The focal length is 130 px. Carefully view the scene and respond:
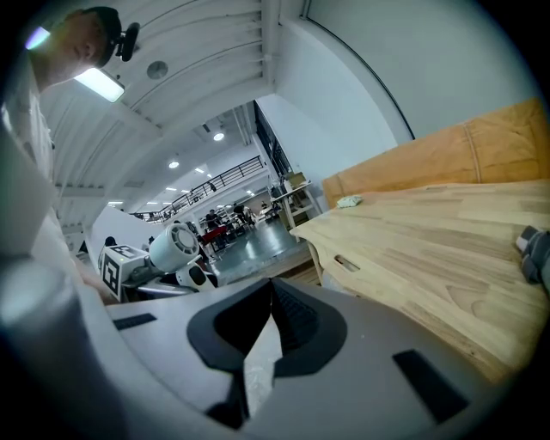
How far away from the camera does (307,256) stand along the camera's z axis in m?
1.60

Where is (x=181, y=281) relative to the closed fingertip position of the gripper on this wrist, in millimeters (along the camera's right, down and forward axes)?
(-117, 34, 36)

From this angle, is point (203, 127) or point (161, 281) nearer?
point (161, 281)

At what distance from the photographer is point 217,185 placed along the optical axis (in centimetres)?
523.2

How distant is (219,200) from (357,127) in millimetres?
5243

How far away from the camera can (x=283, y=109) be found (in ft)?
5.86

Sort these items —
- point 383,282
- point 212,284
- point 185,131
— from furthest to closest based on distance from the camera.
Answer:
point 185,131 > point 383,282 > point 212,284

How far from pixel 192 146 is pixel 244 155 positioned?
230.4cm

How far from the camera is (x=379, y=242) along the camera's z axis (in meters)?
0.36

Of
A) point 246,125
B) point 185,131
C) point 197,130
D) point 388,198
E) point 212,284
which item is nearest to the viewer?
point 212,284

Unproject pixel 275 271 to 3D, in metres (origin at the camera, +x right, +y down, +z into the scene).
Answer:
(0.022, 0.710, 1.621)

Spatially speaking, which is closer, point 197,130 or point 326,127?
point 326,127

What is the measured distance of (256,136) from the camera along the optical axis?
529.6 centimetres

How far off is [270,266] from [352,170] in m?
1.55

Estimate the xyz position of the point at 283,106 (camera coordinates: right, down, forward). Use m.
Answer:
(0.153, -1.781, 1.739)

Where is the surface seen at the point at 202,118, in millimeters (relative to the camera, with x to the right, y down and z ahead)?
(-1103, -1527, 1577)

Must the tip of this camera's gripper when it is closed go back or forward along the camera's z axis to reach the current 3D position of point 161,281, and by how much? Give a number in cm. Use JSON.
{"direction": "forward", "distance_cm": 4.3}

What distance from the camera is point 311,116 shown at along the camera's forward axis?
4.218 feet

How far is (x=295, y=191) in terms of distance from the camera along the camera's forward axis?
1.81 meters

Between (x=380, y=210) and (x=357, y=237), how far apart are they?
26.6 cm

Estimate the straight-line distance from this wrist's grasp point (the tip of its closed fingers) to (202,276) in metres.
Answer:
0.12

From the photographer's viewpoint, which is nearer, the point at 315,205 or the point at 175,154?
the point at 315,205

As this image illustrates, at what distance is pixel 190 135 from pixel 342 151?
5655mm

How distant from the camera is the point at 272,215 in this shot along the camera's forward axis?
194.93 inches

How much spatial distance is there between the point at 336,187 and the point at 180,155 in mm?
6257

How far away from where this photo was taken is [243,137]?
5426mm

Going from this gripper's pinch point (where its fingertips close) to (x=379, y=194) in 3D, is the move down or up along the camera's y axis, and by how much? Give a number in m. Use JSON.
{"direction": "up", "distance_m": 0.216}
